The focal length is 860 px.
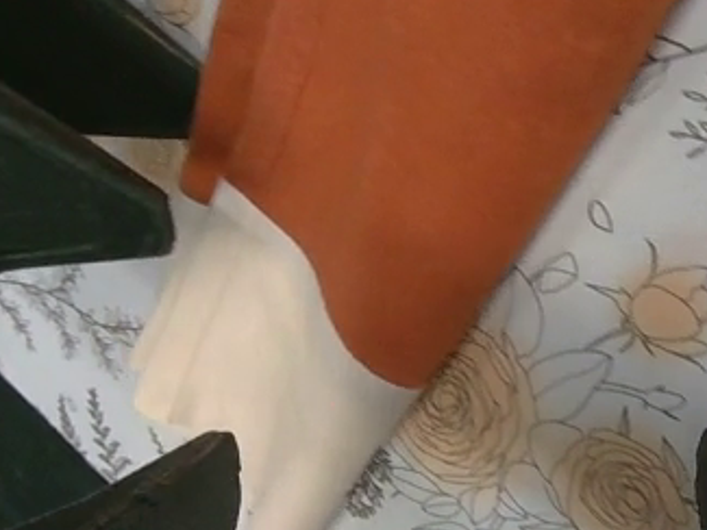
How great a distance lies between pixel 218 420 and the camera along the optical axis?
0.221 metres

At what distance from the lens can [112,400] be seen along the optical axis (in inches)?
10.63

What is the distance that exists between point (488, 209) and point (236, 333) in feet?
0.267

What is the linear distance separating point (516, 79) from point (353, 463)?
9.5 cm

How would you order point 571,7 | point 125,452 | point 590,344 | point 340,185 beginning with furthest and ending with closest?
point 125,452, point 340,185, point 590,344, point 571,7

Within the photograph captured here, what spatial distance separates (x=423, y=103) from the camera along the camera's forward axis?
155 mm

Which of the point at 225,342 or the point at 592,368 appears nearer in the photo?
the point at 592,368

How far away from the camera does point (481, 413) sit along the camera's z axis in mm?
176

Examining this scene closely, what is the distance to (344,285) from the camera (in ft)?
0.579

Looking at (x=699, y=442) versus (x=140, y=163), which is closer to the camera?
(x=699, y=442)

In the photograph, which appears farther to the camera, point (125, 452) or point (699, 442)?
point (125, 452)

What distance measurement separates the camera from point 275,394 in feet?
0.665

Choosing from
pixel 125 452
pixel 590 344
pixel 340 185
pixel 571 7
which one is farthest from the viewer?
pixel 125 452

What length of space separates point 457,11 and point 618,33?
2.8 cm

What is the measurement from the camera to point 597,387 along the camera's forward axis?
15.7 cm

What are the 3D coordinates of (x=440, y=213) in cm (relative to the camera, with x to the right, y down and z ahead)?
(1.6, -0.9, 15.8)

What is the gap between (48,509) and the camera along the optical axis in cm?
31.4

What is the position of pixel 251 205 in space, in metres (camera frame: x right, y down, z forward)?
(-0.022, -0.013, 0.199)

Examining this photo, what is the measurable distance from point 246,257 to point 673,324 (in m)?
0.101

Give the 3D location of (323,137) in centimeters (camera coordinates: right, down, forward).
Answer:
(-0.6, -2.6, 17.9)

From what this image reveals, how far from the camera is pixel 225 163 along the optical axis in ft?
0.661

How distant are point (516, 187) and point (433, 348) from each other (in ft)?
0.126

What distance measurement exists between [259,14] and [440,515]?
0.114m
